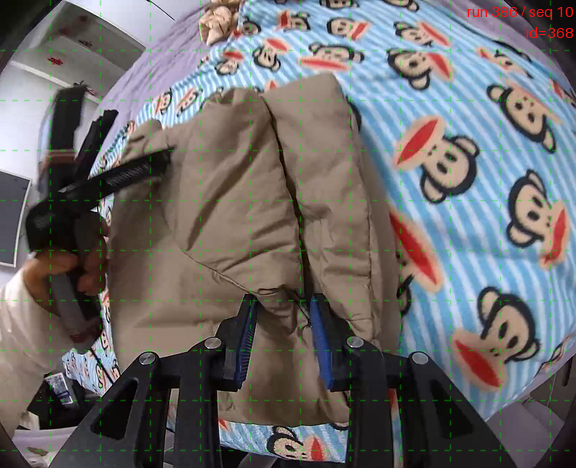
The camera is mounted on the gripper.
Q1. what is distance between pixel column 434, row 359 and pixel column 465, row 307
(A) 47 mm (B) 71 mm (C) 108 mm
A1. (A) 47 mm

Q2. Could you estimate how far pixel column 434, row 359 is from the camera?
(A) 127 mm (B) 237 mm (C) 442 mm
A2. (A) 127 mm

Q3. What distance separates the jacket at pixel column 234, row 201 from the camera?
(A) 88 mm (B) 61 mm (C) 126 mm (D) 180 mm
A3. (C) 126 mm

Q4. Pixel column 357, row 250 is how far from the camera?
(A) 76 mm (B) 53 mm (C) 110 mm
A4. (C) 110 mm

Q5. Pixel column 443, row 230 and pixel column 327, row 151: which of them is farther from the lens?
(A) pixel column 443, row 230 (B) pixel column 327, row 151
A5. (A) pixel column 443, row 230

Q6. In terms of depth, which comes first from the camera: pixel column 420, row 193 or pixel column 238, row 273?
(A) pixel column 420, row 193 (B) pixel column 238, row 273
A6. (B) pixel column 238, row 273

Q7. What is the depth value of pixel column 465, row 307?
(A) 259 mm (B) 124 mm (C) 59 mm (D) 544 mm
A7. (B) 124 mm

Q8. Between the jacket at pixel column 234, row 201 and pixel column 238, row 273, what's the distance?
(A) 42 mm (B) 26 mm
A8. (A) 42 mm

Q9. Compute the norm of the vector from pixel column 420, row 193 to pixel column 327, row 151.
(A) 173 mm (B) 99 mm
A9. (B) 99 mm

